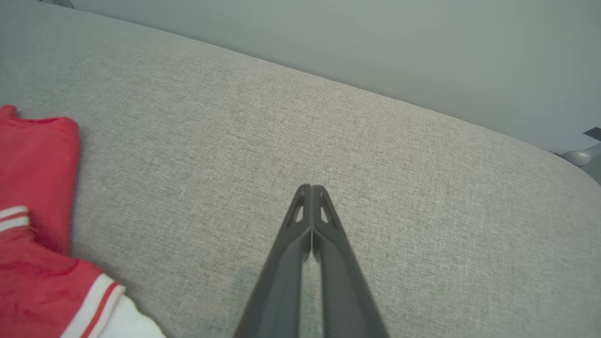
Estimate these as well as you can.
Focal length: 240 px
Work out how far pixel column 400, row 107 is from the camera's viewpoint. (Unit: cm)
24.2 centimetres or so.
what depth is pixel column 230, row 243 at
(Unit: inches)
It's roughly 6.3 inches from the lens.
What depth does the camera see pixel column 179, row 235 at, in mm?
Maybe 160 millimetres.
